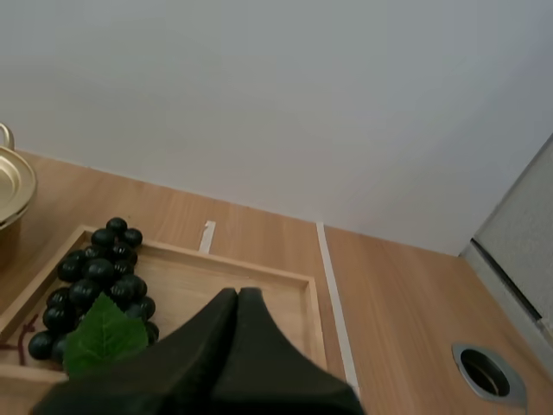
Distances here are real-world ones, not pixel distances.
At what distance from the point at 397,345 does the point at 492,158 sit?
30.5 cm

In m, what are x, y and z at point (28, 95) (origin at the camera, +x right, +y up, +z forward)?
(-0.317, 0.146, 0.420)

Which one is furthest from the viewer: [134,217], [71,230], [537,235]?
[537,235]

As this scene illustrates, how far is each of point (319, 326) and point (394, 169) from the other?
0.265m

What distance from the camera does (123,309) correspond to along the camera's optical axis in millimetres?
256

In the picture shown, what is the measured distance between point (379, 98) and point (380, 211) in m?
0.176

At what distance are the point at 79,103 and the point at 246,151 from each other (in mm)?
222

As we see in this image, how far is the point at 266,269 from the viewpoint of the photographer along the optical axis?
14.81 inches

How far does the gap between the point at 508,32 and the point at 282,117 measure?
0.923ft

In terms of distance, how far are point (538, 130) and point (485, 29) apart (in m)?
0.171

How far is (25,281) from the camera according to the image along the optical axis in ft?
0.995

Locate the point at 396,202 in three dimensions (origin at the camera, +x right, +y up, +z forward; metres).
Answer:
(0.181, 0.012, 0.516)

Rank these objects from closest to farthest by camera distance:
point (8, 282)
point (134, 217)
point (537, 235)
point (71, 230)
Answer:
point (8, 282)
point (71, 230)
point (134, 217)
point (537, 235)

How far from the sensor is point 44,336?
235 mm

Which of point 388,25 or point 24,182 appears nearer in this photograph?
point 24,182

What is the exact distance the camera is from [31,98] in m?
0.423

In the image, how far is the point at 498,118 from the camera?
445 millimetres

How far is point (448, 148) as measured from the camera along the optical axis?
468 mm

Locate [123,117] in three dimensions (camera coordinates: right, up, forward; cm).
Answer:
(-20.5, 12.3, 43.8)

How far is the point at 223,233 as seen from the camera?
17.54 inches

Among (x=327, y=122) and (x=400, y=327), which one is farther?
(x=327, y=122)

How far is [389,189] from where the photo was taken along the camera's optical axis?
50.3 cm

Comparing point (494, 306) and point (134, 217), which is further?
point (494, 306)
